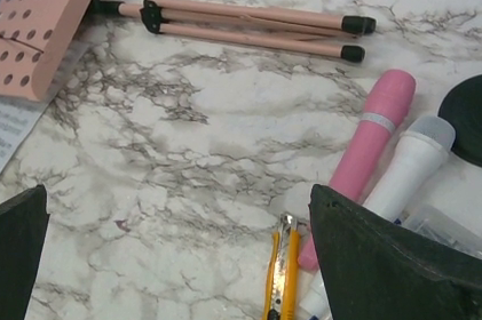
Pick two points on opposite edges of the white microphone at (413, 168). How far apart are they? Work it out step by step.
Actual span ≈ 3.8 cm
Opposite edges: (393, 157), (429, 177)
Span in pixels = sqrt((429 - 393)^2 + (177 - 157)^2) = 41 px
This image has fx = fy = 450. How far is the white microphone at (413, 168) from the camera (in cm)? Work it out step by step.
Distance = focal length * actual span / span in pixels = 450 * 3.8 / 41 = 41.7 cm
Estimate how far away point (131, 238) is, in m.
0.551
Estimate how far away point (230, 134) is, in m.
0.572
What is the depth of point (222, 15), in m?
0.626
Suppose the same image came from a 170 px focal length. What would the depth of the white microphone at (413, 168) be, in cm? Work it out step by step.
Distance = focal length * actual span / span in pixels = 170 * 3.8 / 41 = 15.8 cm
